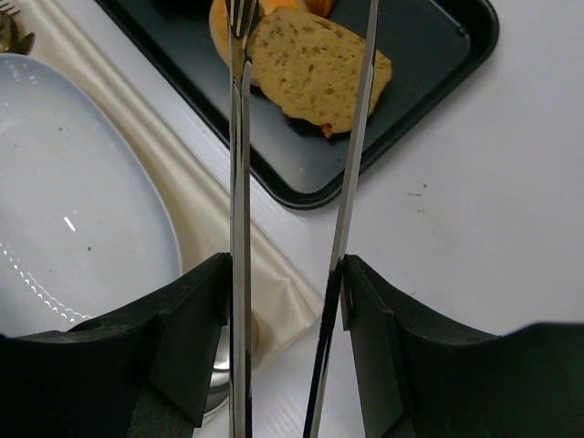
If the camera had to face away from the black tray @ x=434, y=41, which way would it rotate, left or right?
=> Left
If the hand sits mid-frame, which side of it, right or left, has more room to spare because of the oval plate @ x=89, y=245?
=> Right
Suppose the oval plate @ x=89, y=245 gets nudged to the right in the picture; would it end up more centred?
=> Yes
